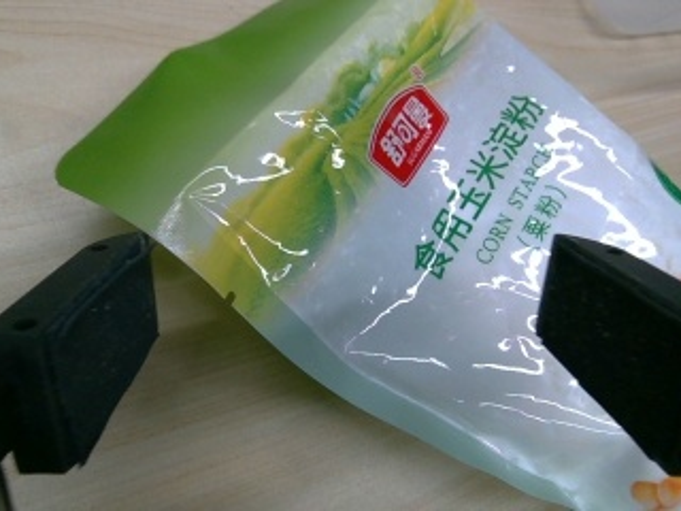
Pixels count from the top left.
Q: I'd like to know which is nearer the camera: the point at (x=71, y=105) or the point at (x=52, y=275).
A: The point at (x=52, y=275).
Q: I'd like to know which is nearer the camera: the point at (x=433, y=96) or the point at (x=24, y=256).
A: The point at (x=24, y=256).
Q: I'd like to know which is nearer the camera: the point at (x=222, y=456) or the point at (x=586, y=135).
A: The point at (x=222, y=456).
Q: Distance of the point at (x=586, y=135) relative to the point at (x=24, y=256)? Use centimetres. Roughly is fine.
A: 18 cm.
